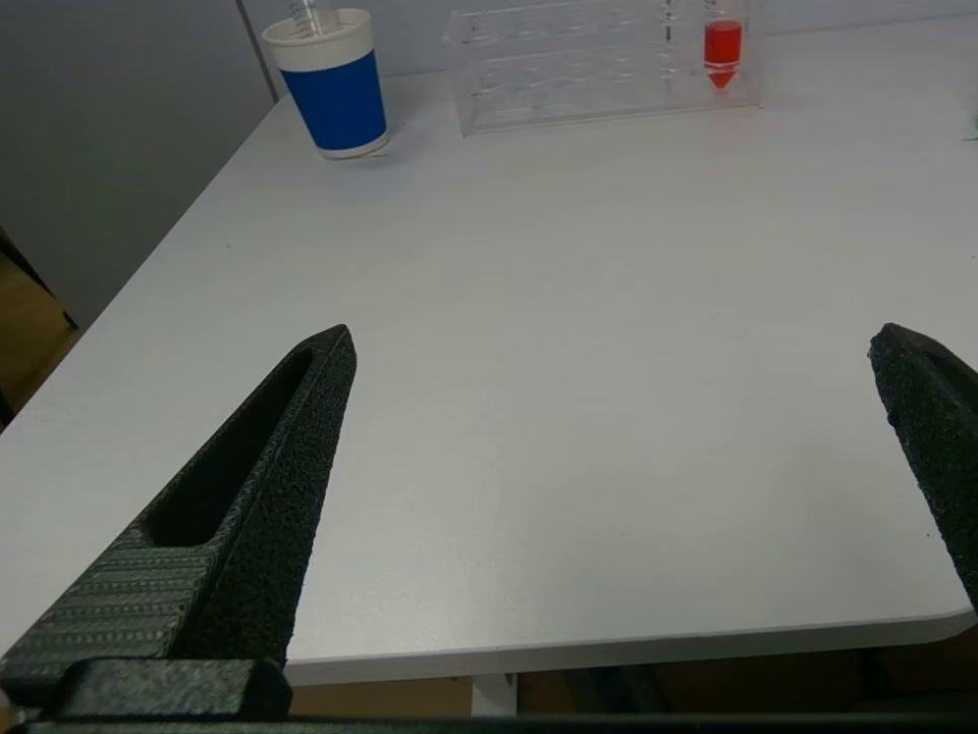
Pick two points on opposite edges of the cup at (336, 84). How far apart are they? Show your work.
Real span ≈ 6.5 cm
Opposite edges: (291, 93), (378, 77)
Span in the image = √((378 - 291)² + (93 - 77)²) = 88 px
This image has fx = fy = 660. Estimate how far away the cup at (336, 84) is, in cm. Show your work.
Distance = focal length · real span / span in the image = 660 · 6.5 / 88 = 48.8 cm
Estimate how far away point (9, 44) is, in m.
0.694
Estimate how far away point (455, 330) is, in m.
0.349
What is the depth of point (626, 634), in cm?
22.1
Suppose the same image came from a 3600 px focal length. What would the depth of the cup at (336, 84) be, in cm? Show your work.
Distance = focal length · real span / span in the image = 3600 · 6.5 / 88 = 265.9 cm
